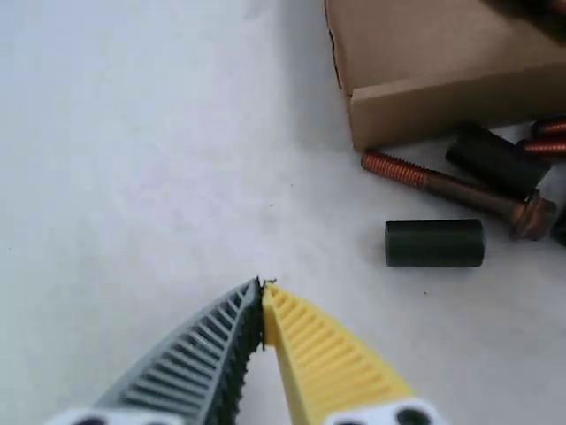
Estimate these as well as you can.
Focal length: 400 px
the copper bolt at <451, 186> z distance from camera = 6.4 inches.
the black sleeve at <433, 243> physical width = 0.7 inches.
Euclidean the copper bolt at <451, 186>–the black sleeve at <433, 243> = 1.1 inches.
